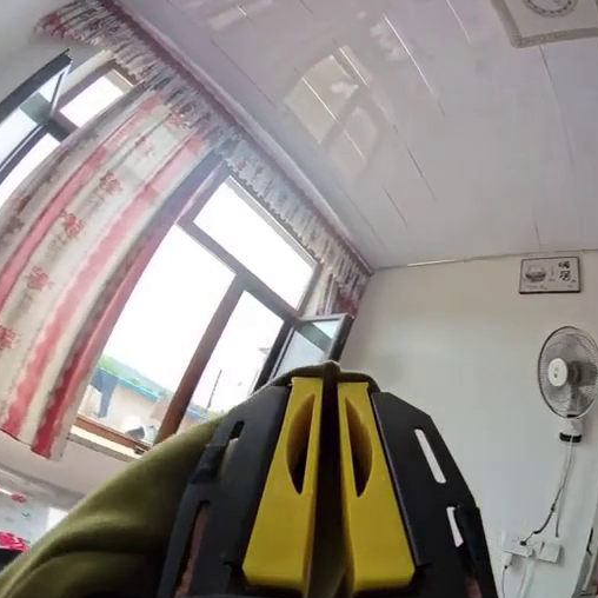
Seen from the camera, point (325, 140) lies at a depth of 235 cm.
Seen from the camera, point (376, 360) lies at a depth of 277 cm.
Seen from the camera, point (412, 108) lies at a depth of 189 cm.
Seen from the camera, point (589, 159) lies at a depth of 154 cm.
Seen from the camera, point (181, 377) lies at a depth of 227 cm.
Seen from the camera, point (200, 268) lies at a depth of 246 cm.
